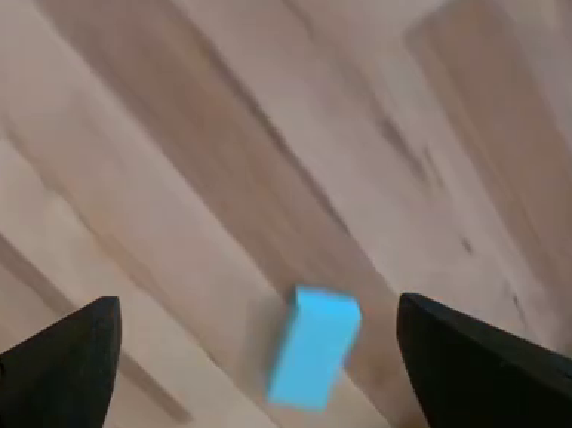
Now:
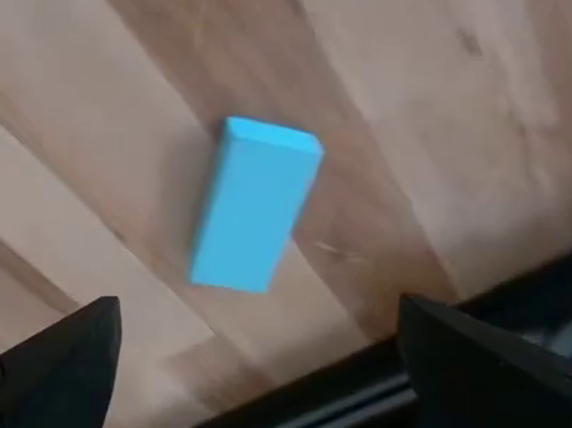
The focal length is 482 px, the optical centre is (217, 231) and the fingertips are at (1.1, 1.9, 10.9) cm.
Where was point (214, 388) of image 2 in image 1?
out of view
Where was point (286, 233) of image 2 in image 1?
[338, 364]
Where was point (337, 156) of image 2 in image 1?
[373, 319]
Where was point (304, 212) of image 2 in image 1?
[351, 353]
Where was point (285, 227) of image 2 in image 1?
[337, 360]
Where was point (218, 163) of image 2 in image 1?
[289, 320]
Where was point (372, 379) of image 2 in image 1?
out of view
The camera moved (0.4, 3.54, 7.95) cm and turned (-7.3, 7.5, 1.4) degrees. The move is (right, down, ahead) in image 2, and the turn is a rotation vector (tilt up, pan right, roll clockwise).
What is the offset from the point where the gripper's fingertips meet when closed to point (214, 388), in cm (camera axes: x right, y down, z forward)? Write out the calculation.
Same point in image 1: out of view, so can't triangulate
Depth by eye ~ 24.9 cm
Right of the camera = (x - centre x) * depth / focal length = (214 - 217) * 24.9 / 482 = -0.2 cm
Down from the camera = (y - centre y) * depth / focal length = (388 - 231) * 24.9 / 482 = 8.1 cm
From the fingertips = (right, down, depth) - fingertips = (-0.2, 8.1, 24.9) - (1.1, 1.9, 10.9) = (-1.3, 6.2, 14.0) cm
If I closed now, would that point be between the fingertips? no
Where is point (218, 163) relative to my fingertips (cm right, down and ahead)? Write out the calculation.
Same point in image 1: (289, 320)
Lens distortion: small
Without the rotation = (289, 320) rotated by (7.3, -7.5, -1.4) degrees = (226, 256)
Disparity in y = 256 - 163 = 93 px
Pixels from centre = 256 - 231 = 25 px
Depth = (focal length * move down - pixels from centre * move ahead) / disparity = (482 * 3.54 - 25 * 7.95) / 93 = (1706.28 - 198.75) / 93 = 1507.53 / 93 = 16.2 cm
Right of the camera = (x - centre x) * depth / focal length = (218 - 217) * 16.2 / 482 = 0.0 cm
Down from the camera = (y - centre y) * depth / focal length = (163 - 231) * 16.2 / 482 = -2.3 cm
From the fingertips = (right, down, depth) - fingertips = (0.0, -2.3, 16.2) - (1.1, 1.9, 10.9) = (-1.1, -4.2, 5.3) cm
If I closed now, would that point be between the fingertips? no
